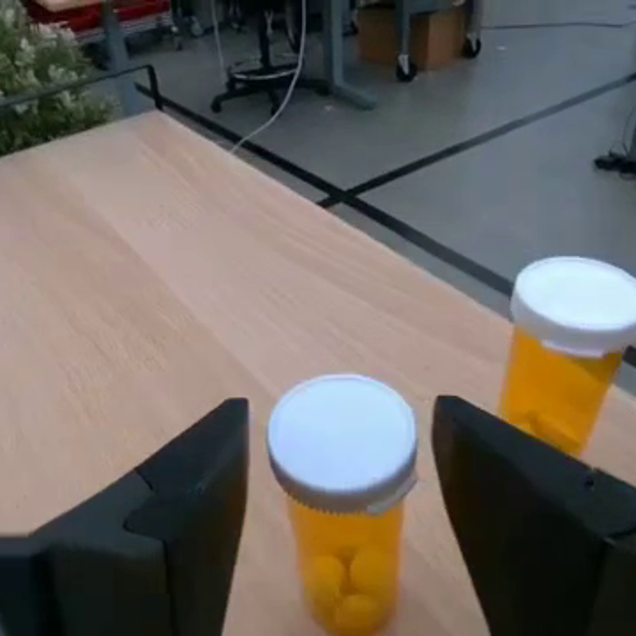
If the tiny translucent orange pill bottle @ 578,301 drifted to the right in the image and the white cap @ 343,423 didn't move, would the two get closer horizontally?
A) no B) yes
A
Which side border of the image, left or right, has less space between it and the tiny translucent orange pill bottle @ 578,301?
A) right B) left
A
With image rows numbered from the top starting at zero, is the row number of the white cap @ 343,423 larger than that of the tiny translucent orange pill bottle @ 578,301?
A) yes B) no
A
